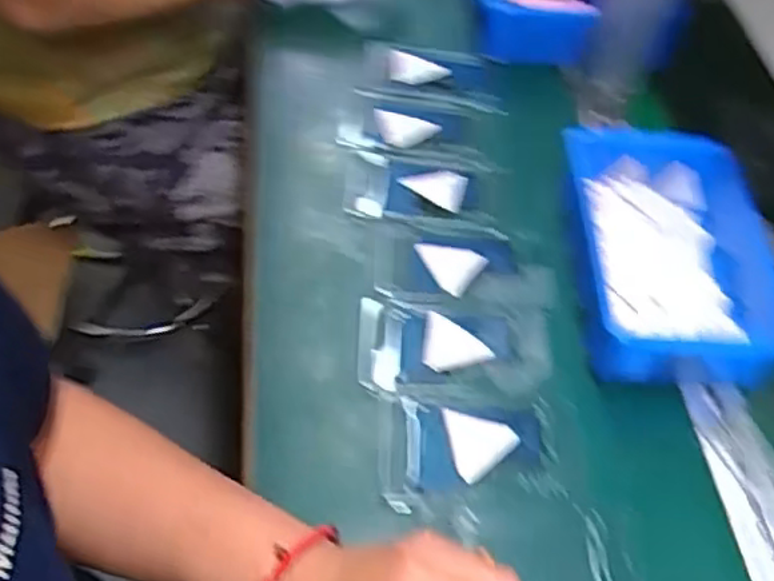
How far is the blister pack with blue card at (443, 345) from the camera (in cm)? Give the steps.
Opposite edges: (357, 343), (512, 351)
Actual span ≈ 10.7 cm
Span in pixels = √((512 - 357)² + (351 - 343)²) = 155 px
Focal length ≈ 790 px
Distance = focal length · actual span / span in pixels = 790 · 10.7 / 155 = 54.5 cm
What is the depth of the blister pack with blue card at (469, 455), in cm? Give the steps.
Opposite edges: (378, 455), (541, 455)
Actual span ≈ 10.3 cm
Span in pixels = 541 - 378 = 163 px
Distance = focal length · actual span / span in pixels = 790 · 10.3 / 163 = 49.9 cm
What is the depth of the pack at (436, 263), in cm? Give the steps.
Opposite edges: (373, 256), (517, 264)
Actual span ≈ 11.0 cm
Span in pixels = √((517 - 373)² + (264 - 256)²) = 144 px
Distance = focal length · actual span / span in pixels = 790 · 11.0 / 144 = 60.3 cm
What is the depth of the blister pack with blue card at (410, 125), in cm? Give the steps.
Opposite edges: (340, 117), (501, 133)
Actual span ≈ 14.3 cm
Span in pixels = √((501 - 340)² + (133 - 117)²) = 162 px
Distance = focal length · actual span / span in pixels = 790 · 14.3 / 162 = 69.7 cm
